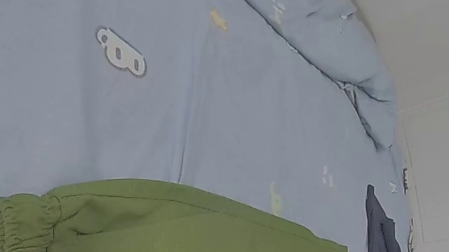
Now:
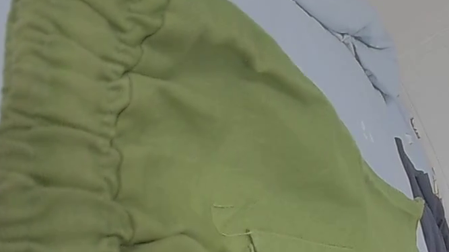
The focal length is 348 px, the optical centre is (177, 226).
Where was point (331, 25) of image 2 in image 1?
[332, 74]
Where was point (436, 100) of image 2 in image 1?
[432, 157]
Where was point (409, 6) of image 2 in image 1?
[431, 62]
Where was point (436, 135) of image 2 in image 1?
[424, 189]
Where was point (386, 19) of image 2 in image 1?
[406, 70]
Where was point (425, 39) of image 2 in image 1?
[436, 97]
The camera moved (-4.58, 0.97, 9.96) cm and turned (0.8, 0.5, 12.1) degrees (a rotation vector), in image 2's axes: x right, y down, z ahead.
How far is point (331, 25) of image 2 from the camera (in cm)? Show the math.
In image 1: (332, 74)
Lens distortion: too large to triangulate
Estimated depth ≈ 58.1 cm
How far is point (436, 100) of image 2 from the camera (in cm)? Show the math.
In image 1: (432, 157)
Lens distortion: too large to triangulate
Estimated depth ≈ 95.9 cm
